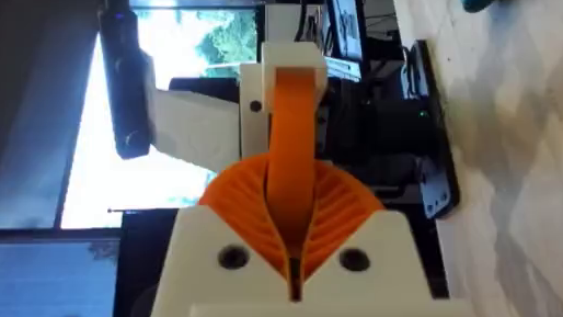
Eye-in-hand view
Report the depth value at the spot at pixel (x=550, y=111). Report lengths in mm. 256mm from the camera.
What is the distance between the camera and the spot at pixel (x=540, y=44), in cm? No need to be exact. I'd say 26cm.
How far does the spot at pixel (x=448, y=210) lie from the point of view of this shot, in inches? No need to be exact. It's about 16in away.
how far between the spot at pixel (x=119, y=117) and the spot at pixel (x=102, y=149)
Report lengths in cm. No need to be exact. It's about 225cm.
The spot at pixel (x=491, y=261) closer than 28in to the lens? yes
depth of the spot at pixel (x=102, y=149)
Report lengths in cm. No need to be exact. Its depth is about 239cm.
